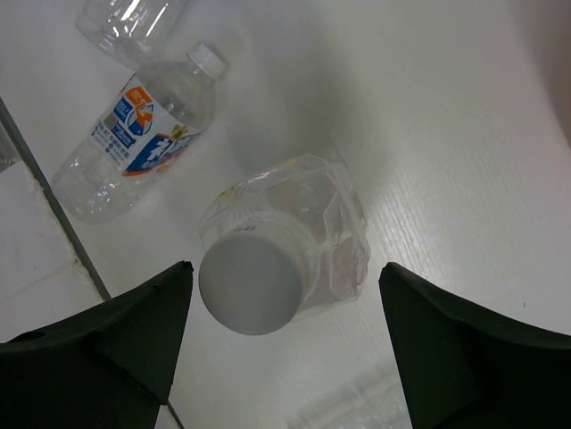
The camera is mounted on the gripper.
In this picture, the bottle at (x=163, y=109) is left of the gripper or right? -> Left.
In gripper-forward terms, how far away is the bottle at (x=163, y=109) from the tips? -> Around 6.9 in.
